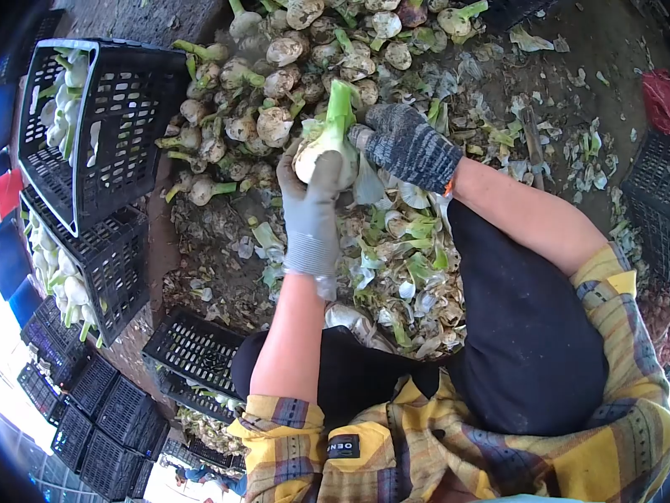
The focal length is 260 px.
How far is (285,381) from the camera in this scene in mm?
247

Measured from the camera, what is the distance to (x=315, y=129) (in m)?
0.256

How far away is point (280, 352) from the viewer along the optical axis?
0.828 feet

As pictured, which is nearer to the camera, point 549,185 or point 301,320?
point 301,320

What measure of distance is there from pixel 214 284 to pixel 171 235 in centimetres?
19.1

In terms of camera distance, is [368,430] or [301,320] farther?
[301,320]

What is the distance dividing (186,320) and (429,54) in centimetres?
97.4

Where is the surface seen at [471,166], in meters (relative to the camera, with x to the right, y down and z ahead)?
(0.122, -0.077, 0.200)

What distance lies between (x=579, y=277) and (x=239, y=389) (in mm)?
423

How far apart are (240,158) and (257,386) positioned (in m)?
0.393

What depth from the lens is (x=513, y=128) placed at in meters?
0.386

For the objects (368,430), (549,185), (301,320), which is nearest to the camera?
(368,430)

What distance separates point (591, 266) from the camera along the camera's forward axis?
0.469 ft

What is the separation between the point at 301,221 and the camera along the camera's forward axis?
245mm

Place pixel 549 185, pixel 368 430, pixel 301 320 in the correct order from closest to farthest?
pixel 368 430 → pixel 301 320 → pixel 549 185

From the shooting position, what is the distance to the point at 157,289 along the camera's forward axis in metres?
0.657

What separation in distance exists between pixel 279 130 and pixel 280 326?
288 millimetres

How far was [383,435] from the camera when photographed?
19.5 centimetres

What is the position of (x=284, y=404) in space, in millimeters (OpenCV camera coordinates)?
(-55, 160, 234)

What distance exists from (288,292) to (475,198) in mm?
204

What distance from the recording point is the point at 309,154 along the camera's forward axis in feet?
0.812

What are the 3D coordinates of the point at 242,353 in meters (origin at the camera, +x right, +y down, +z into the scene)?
(-0.132, 0.143, 0.327)
